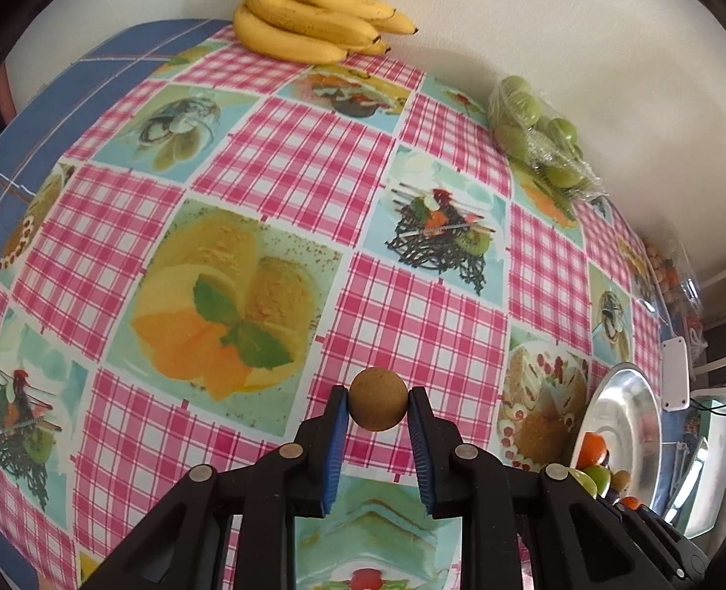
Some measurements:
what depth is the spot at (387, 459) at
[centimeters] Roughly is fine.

15 cm

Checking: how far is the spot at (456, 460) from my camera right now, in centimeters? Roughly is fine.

7 cm

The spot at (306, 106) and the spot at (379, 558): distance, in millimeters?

349 mm

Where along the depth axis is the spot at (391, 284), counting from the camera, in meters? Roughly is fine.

0.19 m

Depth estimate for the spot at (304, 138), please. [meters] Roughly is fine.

0.22 m

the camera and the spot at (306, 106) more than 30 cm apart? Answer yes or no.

no

